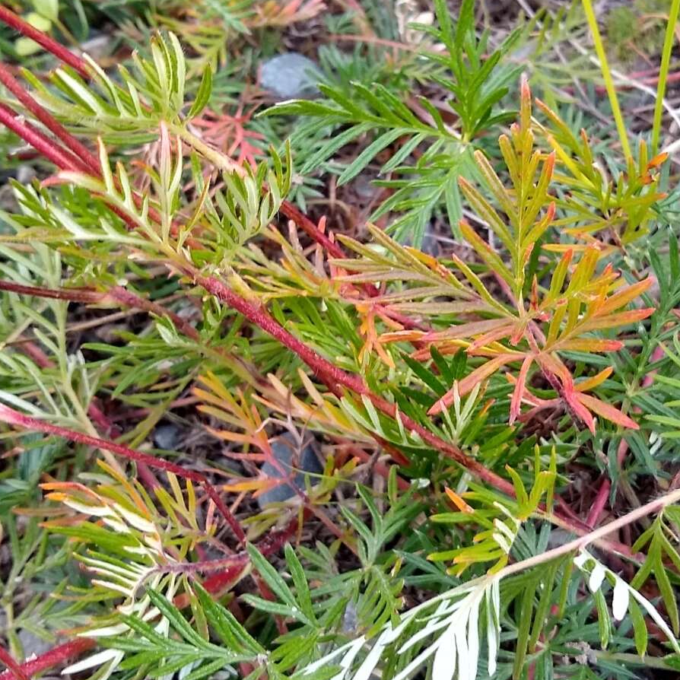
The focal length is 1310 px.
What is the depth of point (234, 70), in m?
0.43
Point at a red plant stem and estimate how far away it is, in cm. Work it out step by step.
Pixel: (339, 374)
Edges: (183, 265), (507, 492)
Size in pixels = sqrt((507 - 183)^2 + (492 - 265)^2) = 396 px
True size: about 9.2 cm
Depth = focal length * true size / size in pixels = 1310 * 9.2 / 396 = 30.4 cm
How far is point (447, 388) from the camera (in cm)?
30.9
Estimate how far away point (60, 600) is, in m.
0.38
